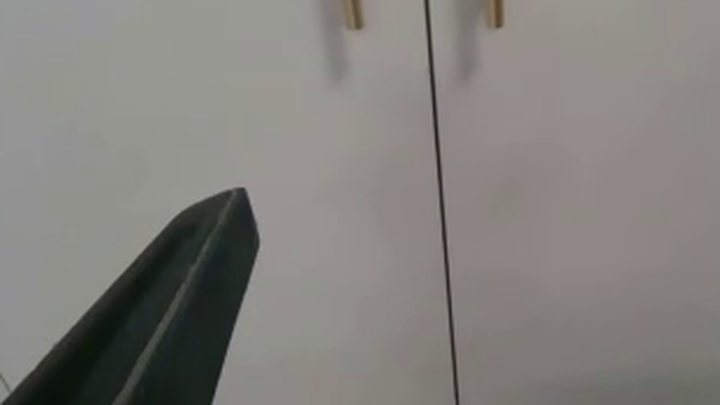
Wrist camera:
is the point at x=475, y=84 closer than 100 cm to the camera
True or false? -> True
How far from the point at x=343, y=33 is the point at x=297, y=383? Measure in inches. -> 12.9
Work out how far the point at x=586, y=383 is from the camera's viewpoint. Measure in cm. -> 62.8
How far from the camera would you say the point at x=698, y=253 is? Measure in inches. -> 20.9
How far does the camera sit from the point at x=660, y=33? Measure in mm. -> 440
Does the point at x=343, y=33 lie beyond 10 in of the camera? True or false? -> True
